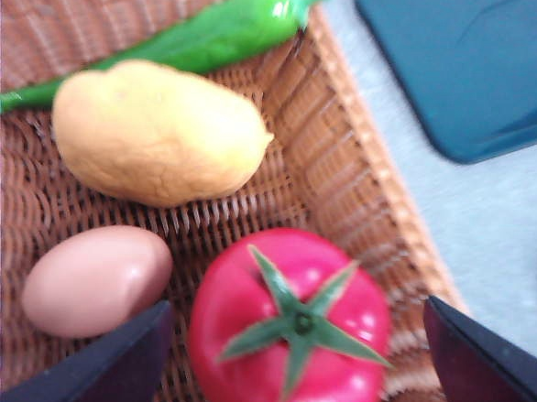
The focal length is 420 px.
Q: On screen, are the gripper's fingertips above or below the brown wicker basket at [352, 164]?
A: below
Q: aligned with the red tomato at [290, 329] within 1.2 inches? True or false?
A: true
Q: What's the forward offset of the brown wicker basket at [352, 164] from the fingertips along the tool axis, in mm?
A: 92 millimetres
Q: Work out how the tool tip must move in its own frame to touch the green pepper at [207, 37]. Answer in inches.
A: 1.9 inches to the left; 3.1 inches up; 5.0 inches forward
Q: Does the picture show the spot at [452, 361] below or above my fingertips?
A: below
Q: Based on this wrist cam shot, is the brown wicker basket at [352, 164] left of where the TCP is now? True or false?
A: false
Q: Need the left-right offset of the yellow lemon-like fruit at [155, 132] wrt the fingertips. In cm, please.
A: 6.3 centimetres to the left
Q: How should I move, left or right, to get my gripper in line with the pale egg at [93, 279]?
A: left
